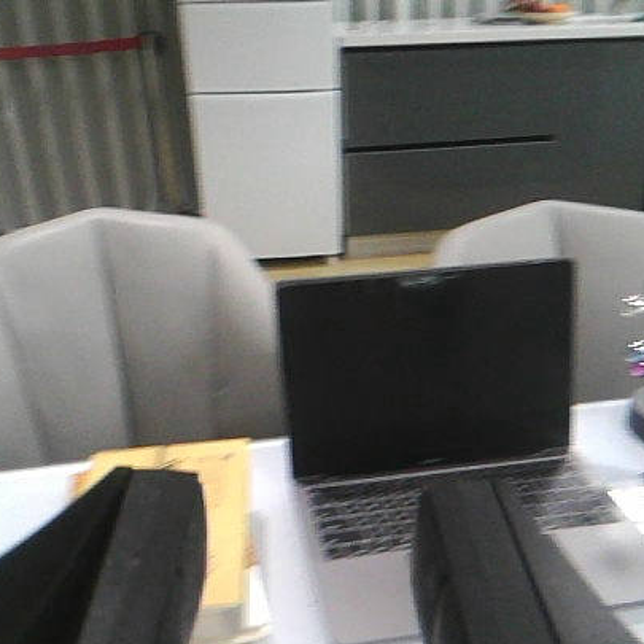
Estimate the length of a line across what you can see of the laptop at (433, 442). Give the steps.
Actual span: about 28.9 cm
Edges: (294, 469), (569, 417)
Apparent span = sqrt((569 - 294)^2 + (469 - 417)^2) = 280 px
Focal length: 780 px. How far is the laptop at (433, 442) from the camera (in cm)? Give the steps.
Distance from the camera = focal length * actual span / apparent span = 780 * 28.9 / 280 = 80.5 cm
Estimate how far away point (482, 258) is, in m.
1.060
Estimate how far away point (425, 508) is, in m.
0.112
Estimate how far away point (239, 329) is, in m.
1.049
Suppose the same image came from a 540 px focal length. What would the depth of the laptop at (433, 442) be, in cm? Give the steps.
Distance from the camera = focal length * actual span / apparent span = 540 * 28.9 / 280 = 55.7 cm
